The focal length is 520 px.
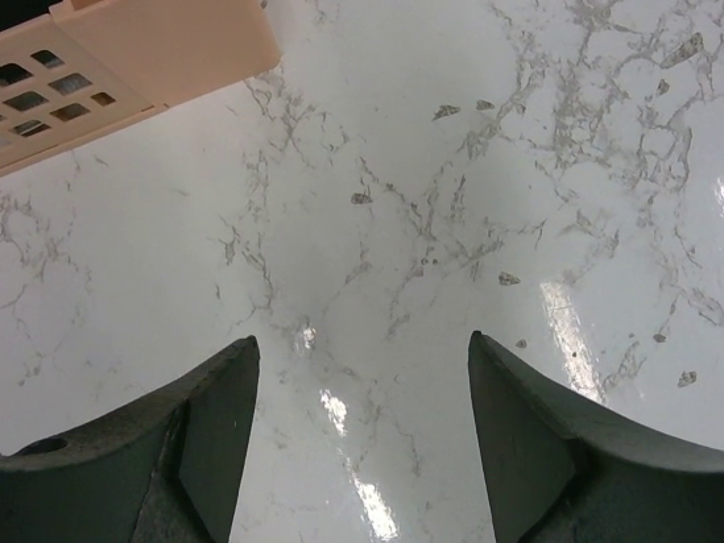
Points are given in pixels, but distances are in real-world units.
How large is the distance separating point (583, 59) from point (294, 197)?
6.49 inches

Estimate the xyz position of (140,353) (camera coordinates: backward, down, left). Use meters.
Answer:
(-0.266, 0.043, 0.114)

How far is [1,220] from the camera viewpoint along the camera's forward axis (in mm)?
271

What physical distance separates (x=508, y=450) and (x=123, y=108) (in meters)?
0.242

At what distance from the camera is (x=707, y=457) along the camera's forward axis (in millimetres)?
63

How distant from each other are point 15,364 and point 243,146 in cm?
16.4

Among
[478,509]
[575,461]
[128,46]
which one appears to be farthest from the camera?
[478,509]

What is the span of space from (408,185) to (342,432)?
0.131 meters

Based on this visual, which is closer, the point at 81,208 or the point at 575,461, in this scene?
the point at 575,461

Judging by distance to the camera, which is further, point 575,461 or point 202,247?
point 202,247

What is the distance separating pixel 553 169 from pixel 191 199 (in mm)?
186

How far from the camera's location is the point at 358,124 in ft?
0.879

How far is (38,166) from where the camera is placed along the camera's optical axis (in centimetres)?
27.2

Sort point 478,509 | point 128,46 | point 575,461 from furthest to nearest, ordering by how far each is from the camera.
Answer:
point 478,509
point 128,46
point 575,461

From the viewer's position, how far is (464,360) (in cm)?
26.1

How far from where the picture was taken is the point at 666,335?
25.8cm

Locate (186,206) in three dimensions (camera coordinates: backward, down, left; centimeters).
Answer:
(-26.8, -3.4, 9.1)

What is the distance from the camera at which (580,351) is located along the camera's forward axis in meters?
0.259

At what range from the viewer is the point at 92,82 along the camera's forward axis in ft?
0.744

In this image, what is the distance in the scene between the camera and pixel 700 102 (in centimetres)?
26.3

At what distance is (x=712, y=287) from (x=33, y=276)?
35.1 cm

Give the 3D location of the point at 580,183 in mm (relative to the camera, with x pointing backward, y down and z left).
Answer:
(-263, -45, -112)
